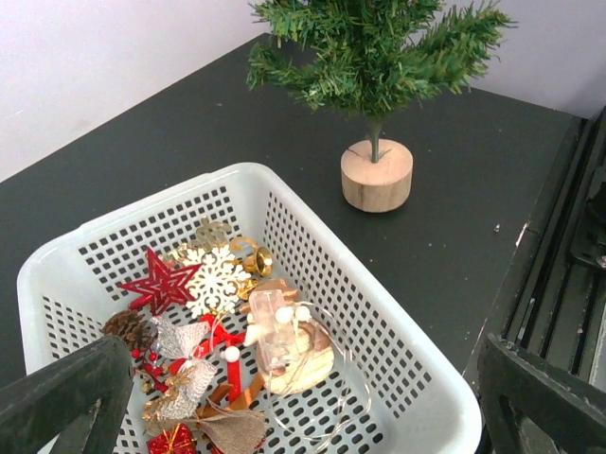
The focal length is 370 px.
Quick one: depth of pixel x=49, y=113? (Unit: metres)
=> 0.597 metres.
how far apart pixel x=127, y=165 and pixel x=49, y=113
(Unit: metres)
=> 0.156 metres.
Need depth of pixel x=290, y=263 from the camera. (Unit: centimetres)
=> 41.7 centimetres.
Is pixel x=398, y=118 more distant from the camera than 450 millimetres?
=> Yes.
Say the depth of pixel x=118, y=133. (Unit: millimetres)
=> 655 millimetres.
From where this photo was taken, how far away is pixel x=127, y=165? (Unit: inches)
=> 23.4 inches.
